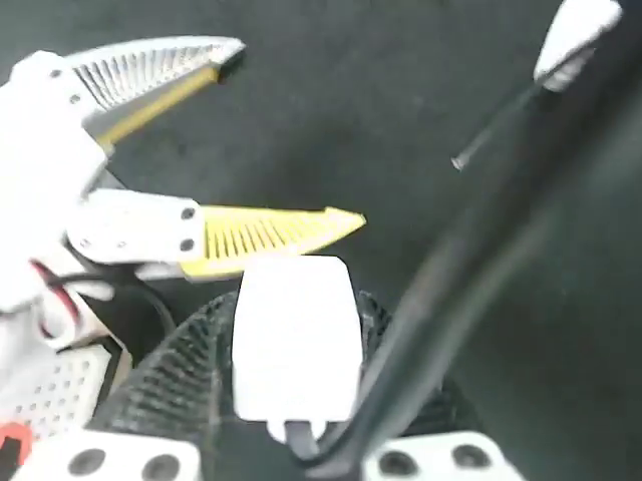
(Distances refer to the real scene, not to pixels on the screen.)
The distance of point (616,393) from point (531,433) is about 58 millimetres.
Of point (142,220) and point (616,393), the shallower in depth is point (142,220).
The camera's distance to point (526,65) comes out to 267 millimetres.
From point (526,65) to point (476,328) it is 159 millimetres.
The camera's distance to point (531,433) comes out to 288 millimetres.
Seen from the camera, of point (476,328) and point (104,94) the further one is point (476,328).
As the crow flies, point (104,94) to point (142,220) is 48 millimetres.
